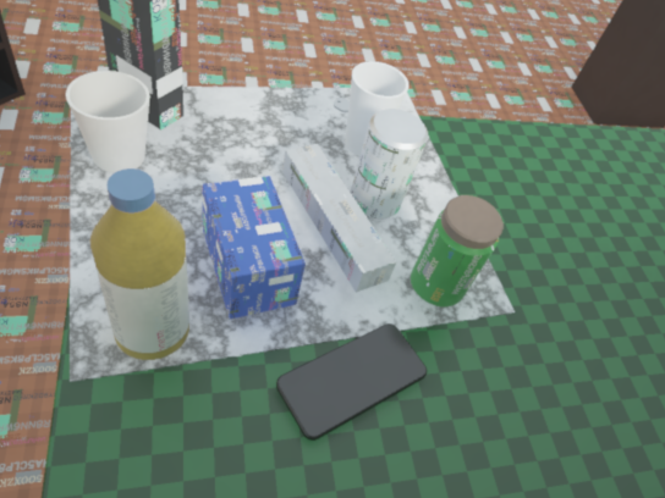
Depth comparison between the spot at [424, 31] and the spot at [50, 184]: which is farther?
The spot at [424, 31].
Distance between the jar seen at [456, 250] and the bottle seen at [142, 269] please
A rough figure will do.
About 0.29 m.
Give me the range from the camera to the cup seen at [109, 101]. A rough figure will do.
About 0.66 m.
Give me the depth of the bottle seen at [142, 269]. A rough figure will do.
About 0.43 m.
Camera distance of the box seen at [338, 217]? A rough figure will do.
About 0.63 m.
